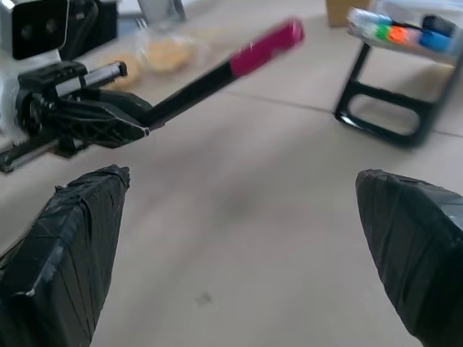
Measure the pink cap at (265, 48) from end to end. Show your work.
True size ≈ 4.1 cm
Edges: (231, 69), (302, 26)
Size in pixels = √((302 - 231)² + (69 - 26)²) = 83 px
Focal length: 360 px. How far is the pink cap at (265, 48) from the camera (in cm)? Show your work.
Depth = focal length · true size / size in pixels = 360 · 4.1 / 83 = 17.8 cm
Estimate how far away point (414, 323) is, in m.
0.072
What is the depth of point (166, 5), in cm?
65.6
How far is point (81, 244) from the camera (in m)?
0.068
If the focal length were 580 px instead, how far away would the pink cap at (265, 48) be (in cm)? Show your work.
Depth = focal length · true size / size in pixels = 580 · 4.1 / 83 = 28.7 cm
